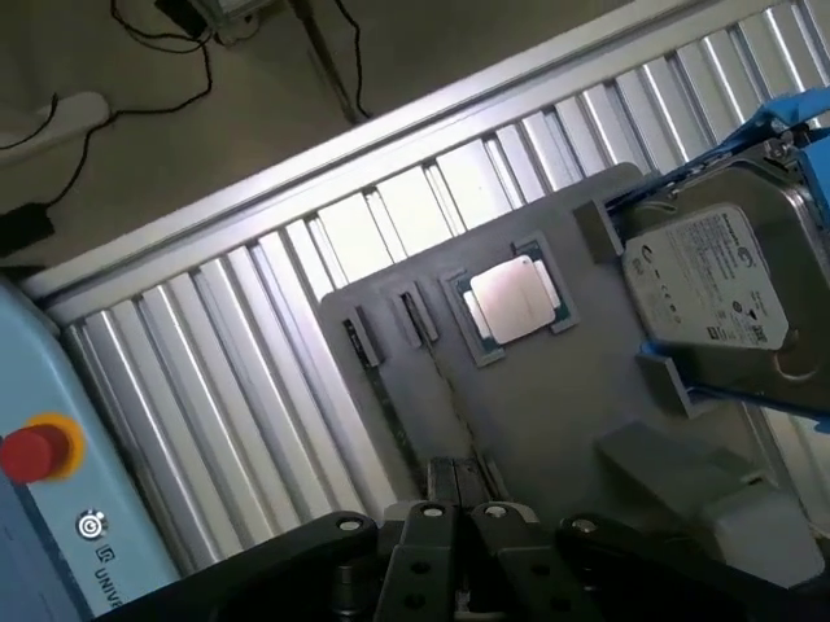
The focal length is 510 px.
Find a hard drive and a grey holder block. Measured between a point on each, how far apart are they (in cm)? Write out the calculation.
Hard drive: pixel (724, 258), depth ≈ 19.8 cm
Grey holder block: pixel (667, 388), depth ≈ 27.5 cm
Difference across the image ≈ 6.4 cm
Depth difference = 27.5 - 19.8 = 7.7 cm
Total distance = √(difference across the image² + depth difference²) = √(6.4² + 7.7²) = 10.0 cm
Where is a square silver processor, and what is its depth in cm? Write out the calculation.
Location: (511, 298)
Edge pixels: (472, 318), (551, 282)
Apparent size = √((551 - 472)² + (318 - 282)²) = 87 px
Actual size ≈ 4.9 cm
Depth = focal length × actual size / apparent size = 510 × 4.9 / 87 = 28.7 cm
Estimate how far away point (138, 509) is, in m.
0.288
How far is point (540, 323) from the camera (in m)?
0.289
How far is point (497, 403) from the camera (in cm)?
30.3
